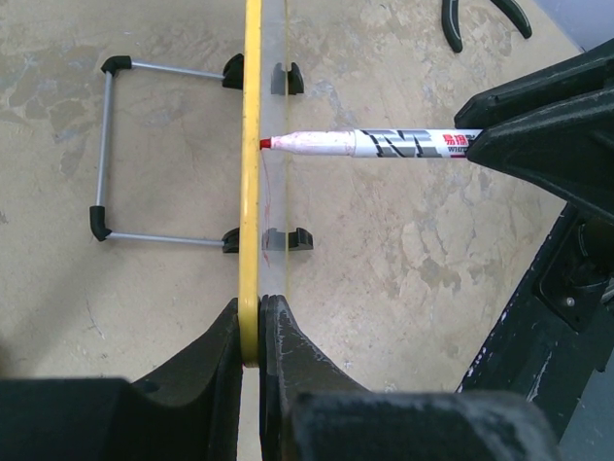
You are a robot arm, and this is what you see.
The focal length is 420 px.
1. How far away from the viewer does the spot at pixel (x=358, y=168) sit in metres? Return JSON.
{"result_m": 0.400}
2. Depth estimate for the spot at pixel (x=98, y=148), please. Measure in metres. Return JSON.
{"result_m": 0.318}
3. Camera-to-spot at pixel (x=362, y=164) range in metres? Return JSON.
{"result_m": 0.403}
